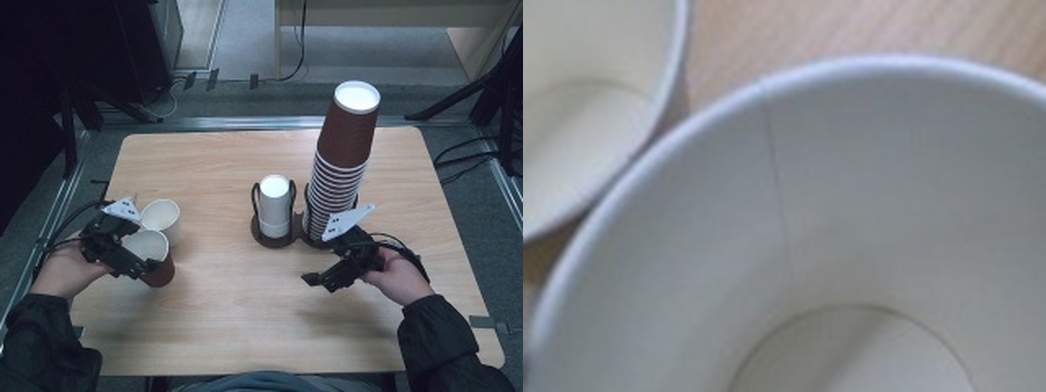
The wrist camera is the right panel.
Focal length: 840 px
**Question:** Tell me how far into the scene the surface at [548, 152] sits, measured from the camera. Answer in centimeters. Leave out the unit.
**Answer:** 21.3

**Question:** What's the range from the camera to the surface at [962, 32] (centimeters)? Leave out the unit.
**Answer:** 22.1

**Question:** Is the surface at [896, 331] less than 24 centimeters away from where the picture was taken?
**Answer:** Yep

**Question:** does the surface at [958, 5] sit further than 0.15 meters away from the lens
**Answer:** Yep

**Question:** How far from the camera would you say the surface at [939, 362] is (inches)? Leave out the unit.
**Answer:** 7.4

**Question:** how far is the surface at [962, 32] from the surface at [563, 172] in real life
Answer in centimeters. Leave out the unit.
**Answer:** 10.8

